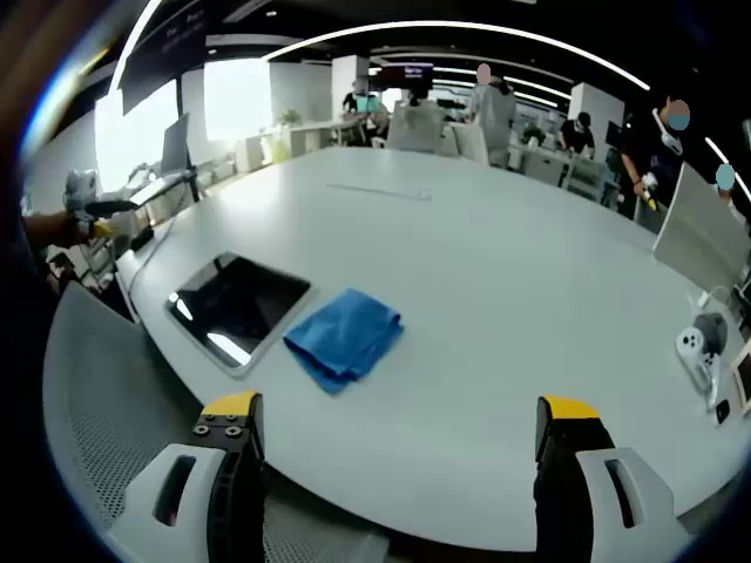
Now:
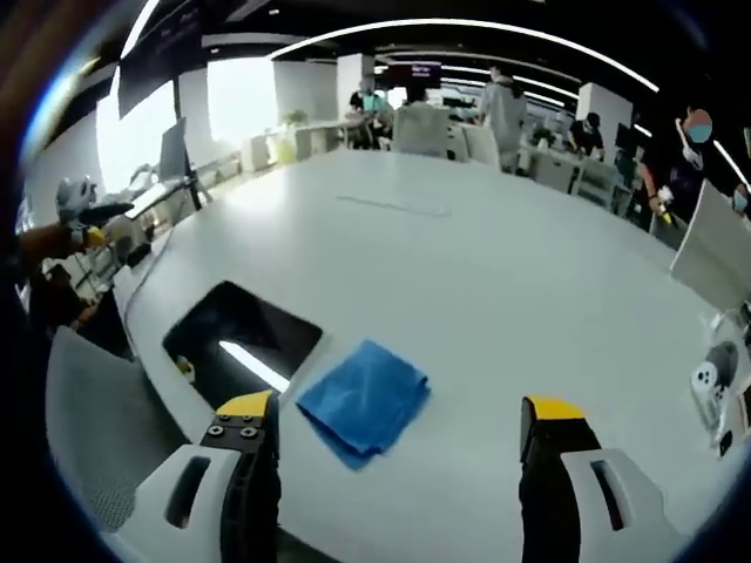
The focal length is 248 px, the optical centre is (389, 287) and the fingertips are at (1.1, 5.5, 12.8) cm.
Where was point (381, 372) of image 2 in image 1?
[359, 310]
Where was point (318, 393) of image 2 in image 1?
[304, 327]
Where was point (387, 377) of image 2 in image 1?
[364, 313]
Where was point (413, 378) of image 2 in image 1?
[387, 314]
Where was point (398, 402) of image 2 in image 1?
[373, 334]
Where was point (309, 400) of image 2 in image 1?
[295, 333]
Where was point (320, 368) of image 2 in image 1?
[307, 311]
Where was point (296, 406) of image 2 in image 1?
[283, 340]
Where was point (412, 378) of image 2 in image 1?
[386, 314]
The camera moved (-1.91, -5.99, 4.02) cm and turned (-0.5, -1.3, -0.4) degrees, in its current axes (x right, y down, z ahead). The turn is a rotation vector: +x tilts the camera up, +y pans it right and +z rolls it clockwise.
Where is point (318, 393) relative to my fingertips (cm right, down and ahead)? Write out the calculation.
Match in image 1: (304, 327)
Lens distortion: too large to triangulate
Depth by eye ~ 21.6 cm
Right of the camera ~ -6.8 cm
Down from the camera ~ 10.2 cm
Offset = (right, down, depth) - fingertips = (-6.8, 10.2, 21.6) - (1.1, 5.5, 12.8) = (-7.9, 4.7, 8.8) cm
Between the fingers? no
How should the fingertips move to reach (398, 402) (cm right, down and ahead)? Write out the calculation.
Match in image 1: (373, 334)
Lens distortion: too large to triangulate
Depth by eye ~ 21.1 cm
Right of the camera ~ 0.8 cm
Down from the camera ~ 10.6 cm
Offset = (right, down, depth) - fingertips = (0.8, 10.6, 21.1) - (1.1, 5.5, 12.8) = (-0.3, 5.1, 8.3) cm
Between the fingers? no
